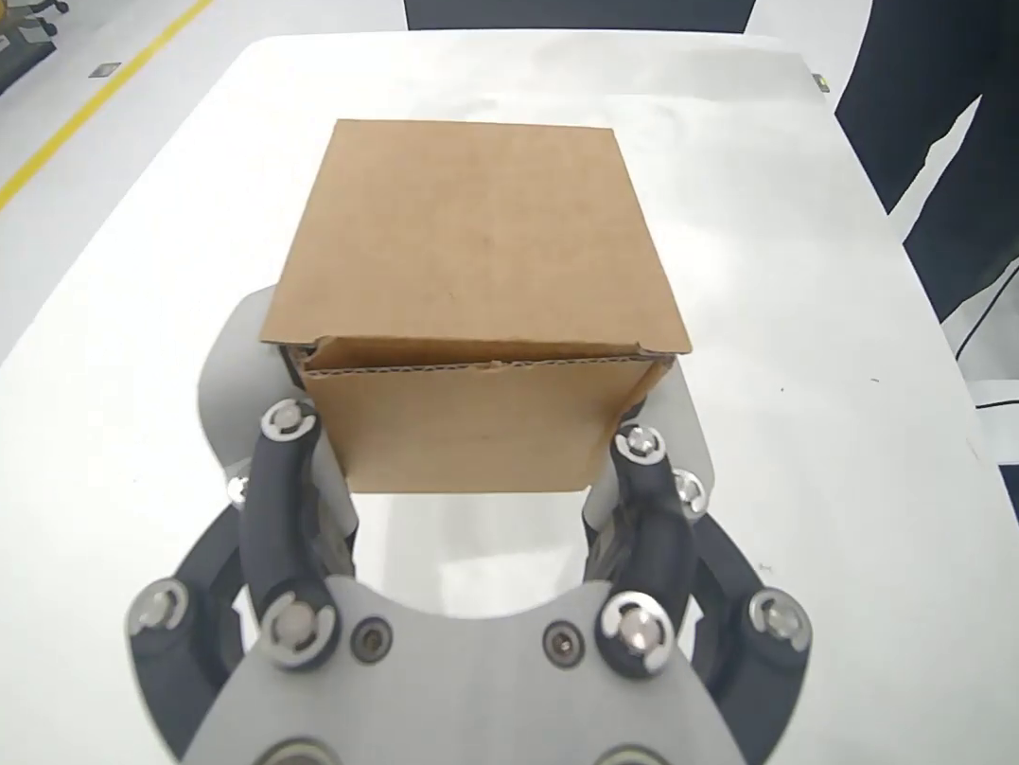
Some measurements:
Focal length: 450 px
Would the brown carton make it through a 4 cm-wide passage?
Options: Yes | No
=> No
